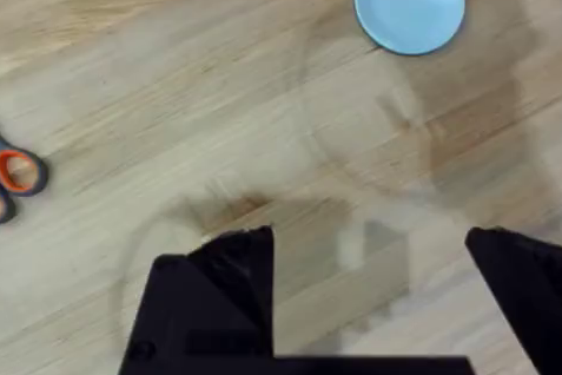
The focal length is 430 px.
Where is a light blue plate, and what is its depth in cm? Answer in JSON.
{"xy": [410, 17], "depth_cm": 44.2}
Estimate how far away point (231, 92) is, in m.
0.430
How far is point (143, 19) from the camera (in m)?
0.431
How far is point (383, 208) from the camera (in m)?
0.428
